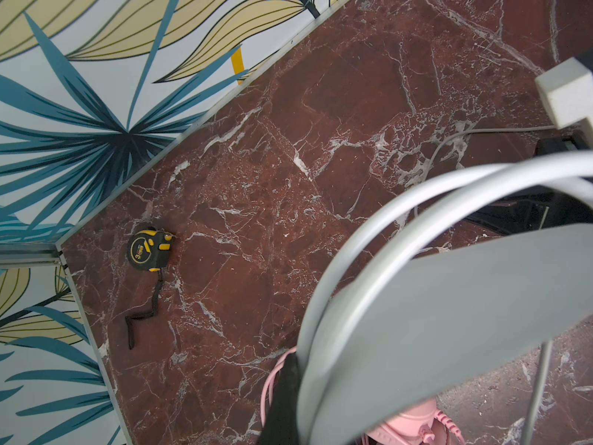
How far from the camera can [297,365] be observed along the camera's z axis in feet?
0.256

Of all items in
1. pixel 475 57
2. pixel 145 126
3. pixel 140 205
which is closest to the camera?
pixel 475 57

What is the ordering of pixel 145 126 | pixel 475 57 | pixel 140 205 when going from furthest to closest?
pixel 140 205, pixel 145 126, pixel 475 57

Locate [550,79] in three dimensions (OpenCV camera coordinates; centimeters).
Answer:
(16.8, -8.8, 15.8)

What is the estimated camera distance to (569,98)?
15.0 centimetres

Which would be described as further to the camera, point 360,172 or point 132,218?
point 132,218

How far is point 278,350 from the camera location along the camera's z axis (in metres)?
0.370

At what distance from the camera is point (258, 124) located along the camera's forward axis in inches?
16.11

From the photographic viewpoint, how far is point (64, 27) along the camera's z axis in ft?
0.895

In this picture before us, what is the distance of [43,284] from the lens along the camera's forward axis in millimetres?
511

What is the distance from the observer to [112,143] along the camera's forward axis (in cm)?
41.2

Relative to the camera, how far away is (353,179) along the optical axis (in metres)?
0.362

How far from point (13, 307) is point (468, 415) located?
727mm

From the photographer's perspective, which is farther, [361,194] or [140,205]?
[140,205]

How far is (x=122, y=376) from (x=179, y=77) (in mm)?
469

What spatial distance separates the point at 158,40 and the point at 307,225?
0.983 ft

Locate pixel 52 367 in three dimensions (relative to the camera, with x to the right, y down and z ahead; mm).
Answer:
(-425, 236, 450)

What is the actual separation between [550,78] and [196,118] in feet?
1.536

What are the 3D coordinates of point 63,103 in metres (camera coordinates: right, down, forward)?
(-0.298, -0.143, 0.331)

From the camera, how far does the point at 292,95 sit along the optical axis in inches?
15.66

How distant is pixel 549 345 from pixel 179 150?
0.586m

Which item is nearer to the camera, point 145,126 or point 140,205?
point 145,126

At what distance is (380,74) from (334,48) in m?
0.085
